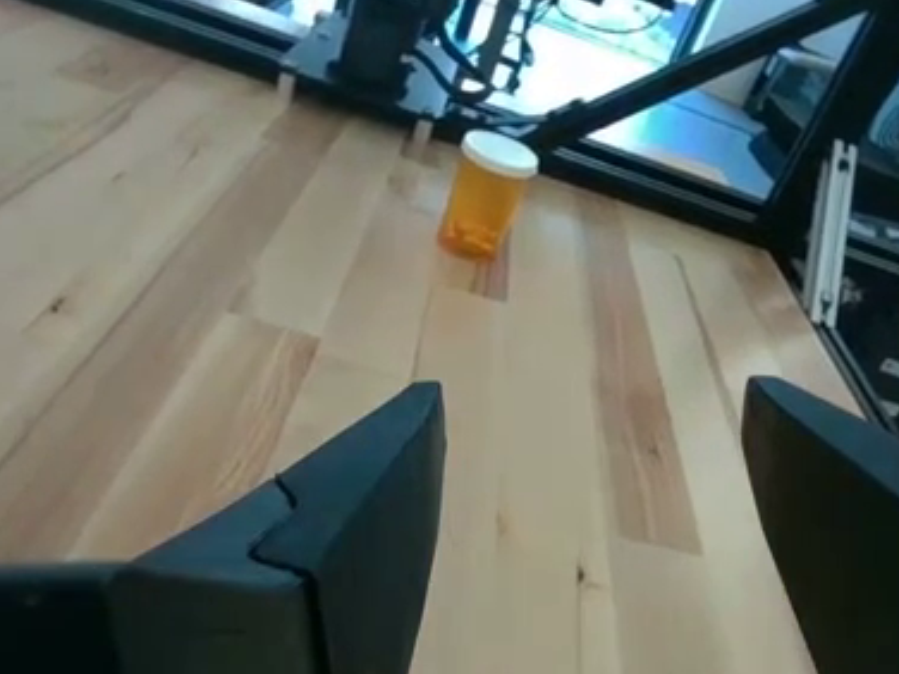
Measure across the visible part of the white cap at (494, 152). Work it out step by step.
Actual size ≈ 4.5 cm
Endpoints: (462, 142), (537, 167)
Size in pixels = √((537 - 462)² + (167 - 142)²) = 79 px
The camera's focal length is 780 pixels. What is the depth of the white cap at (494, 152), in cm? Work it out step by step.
Distance from the camera = focal length · actual size / size in pixels = 780 · 4.5 / 79 = 44.4 cm
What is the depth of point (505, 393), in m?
0.365
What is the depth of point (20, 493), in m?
0.235
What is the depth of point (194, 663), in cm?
4.3
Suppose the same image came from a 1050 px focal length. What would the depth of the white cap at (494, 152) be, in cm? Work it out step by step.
Distance from the camera = focal length · actual size / size in pixels = 1050 · 4.5 / 79 = 59.8 cm
